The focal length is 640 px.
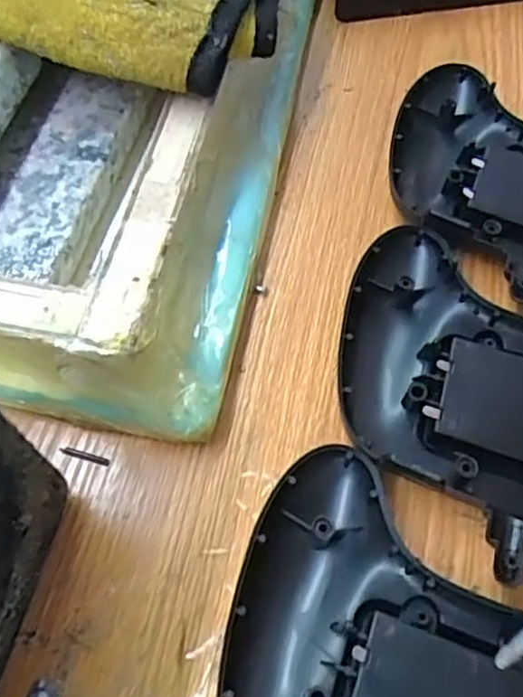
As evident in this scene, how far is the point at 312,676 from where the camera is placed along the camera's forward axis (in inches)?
6.91

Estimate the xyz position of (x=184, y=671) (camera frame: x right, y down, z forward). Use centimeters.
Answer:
(-2.1, 8.8, 18.3)

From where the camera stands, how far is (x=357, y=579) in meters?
0.186

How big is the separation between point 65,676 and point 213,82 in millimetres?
187

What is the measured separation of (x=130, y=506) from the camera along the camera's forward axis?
7.97 inches

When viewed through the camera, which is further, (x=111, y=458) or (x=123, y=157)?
(x=123, y=157)

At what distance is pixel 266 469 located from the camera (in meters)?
0.207

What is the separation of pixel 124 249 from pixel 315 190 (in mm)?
97

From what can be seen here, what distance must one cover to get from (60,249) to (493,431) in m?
0.151

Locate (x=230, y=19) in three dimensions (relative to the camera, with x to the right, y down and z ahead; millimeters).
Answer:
(-11, -118, 220)

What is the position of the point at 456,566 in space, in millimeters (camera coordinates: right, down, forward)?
(58, 64, 195)

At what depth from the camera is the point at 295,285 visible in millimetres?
239

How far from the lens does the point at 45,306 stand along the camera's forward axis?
186 millimetres

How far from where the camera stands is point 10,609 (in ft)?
0.599

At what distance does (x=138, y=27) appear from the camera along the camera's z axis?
0.216m

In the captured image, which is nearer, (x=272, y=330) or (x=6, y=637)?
(x=6, y=637)

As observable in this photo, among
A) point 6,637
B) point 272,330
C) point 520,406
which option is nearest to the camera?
point 6,637

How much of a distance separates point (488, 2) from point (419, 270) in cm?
17.9

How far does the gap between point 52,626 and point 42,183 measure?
0.473ft

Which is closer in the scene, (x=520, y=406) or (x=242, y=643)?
(x=242, y=643)

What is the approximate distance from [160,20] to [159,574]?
0.182 m

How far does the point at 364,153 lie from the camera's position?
26.8 centimetres

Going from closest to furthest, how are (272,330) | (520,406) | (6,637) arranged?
(6,637)
(520,406)
(272,330)
